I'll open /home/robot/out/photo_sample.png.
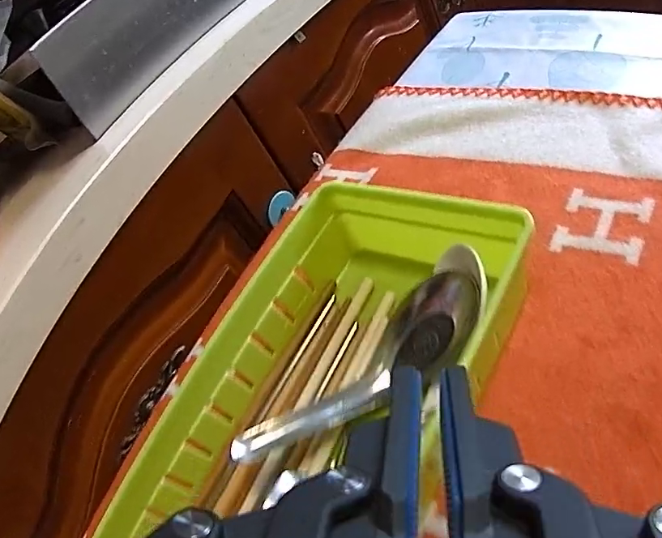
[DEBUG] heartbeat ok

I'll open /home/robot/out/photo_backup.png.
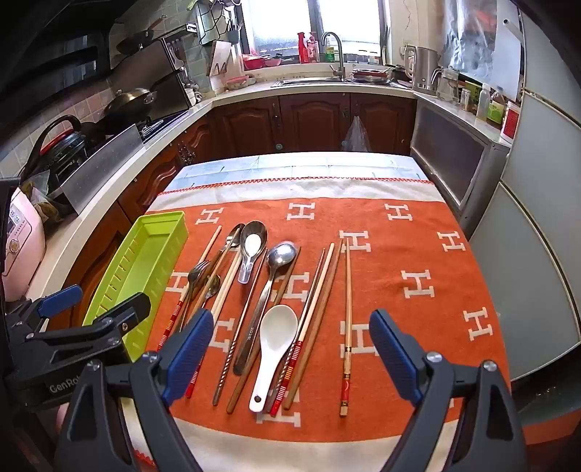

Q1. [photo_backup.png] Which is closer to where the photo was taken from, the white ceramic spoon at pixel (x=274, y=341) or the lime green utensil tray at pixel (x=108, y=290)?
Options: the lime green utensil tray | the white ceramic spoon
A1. the white ceramic spoon

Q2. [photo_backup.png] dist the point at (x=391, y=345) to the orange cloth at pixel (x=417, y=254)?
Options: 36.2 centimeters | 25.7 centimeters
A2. 25.7 centimeters

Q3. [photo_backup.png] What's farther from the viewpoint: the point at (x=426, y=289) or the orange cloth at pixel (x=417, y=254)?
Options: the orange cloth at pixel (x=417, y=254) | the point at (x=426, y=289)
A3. the orange cloth at pixel (x=417, y=254)

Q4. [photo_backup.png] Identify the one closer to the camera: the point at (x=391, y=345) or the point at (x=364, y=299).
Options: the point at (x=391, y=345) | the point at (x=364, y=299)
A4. the point at (x=391, y=345)

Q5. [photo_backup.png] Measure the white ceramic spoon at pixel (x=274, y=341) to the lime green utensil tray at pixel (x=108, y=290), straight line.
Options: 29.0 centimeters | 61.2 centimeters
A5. 29.0 centimeters

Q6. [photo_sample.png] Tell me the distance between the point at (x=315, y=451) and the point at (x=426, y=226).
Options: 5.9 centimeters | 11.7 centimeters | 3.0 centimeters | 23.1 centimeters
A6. 11.7 centimeters

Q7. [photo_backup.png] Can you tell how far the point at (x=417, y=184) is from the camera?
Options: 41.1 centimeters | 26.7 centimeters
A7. 41.1 centimeters

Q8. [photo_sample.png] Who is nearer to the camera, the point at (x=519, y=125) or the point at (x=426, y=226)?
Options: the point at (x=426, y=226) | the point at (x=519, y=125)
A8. the point at (x=426, y=226)

